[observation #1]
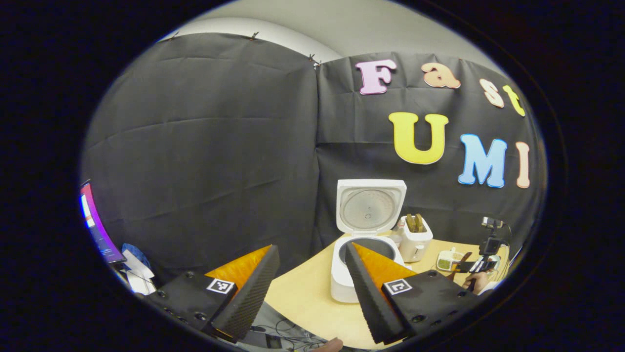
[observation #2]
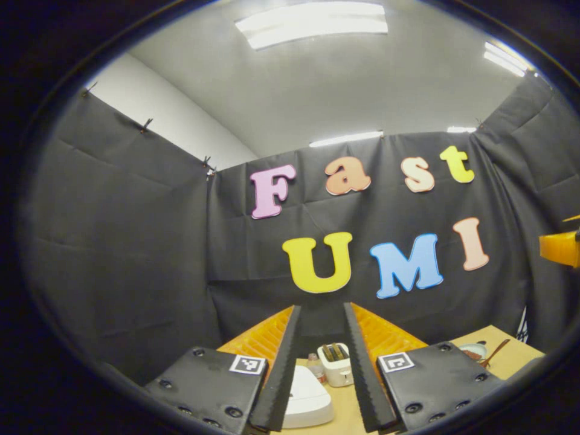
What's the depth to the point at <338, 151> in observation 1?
1.063 m

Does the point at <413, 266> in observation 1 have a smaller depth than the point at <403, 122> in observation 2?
Yes

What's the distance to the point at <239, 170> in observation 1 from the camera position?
0.730 m

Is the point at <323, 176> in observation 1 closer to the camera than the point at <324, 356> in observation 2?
No

